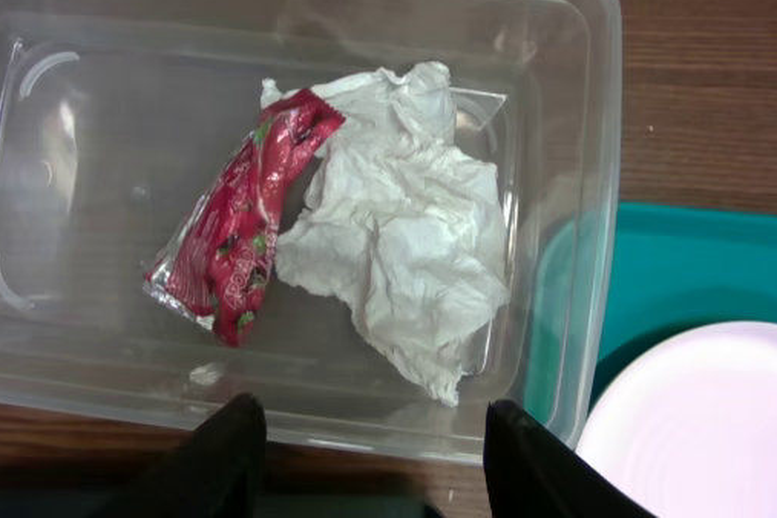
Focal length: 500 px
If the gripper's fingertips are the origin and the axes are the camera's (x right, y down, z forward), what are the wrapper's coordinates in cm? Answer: (-8.4, -1.6, 15.4)
